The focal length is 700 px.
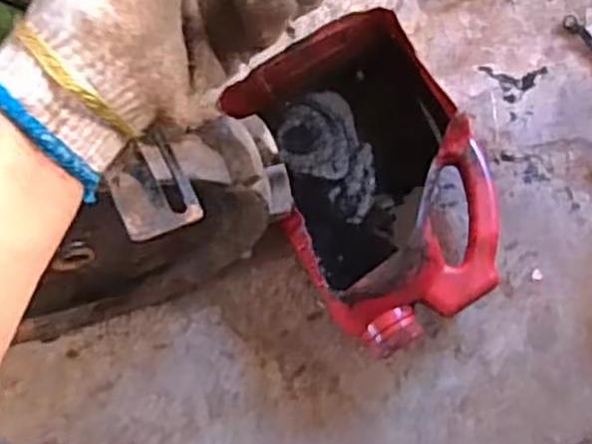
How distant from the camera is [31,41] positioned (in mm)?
285

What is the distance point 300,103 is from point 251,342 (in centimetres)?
24.8

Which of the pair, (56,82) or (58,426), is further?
(58,426)

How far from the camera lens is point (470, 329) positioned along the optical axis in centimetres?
67.6

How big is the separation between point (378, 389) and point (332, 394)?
45mm

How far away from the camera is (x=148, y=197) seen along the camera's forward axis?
0.36 metres

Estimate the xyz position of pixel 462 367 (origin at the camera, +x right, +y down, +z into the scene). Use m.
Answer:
(0.164, 0.143, 0.669)

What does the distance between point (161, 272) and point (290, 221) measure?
0.14 meters

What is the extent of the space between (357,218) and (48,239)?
0.42m

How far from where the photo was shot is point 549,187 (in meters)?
0.69

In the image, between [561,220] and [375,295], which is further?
[561,220]

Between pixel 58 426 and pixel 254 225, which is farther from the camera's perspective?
pixel 58 426

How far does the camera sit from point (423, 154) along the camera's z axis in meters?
0.69

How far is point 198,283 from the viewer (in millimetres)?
713

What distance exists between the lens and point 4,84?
0.28 meters

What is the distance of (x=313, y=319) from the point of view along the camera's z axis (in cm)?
70.5

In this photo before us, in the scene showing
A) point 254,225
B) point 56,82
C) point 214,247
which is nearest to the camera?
point 56,82

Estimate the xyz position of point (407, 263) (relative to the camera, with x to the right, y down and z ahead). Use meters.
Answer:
(0.100, 0.037, 0.613)

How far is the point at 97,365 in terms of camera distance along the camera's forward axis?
28.94 inches

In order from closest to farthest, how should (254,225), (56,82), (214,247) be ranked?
1. (56,82)
2. (254,225)
3. (214,247)

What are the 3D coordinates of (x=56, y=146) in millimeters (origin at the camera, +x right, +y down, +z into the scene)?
(-92, -30, 295)

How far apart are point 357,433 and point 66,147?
0.47 m

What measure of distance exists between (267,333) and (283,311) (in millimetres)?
28
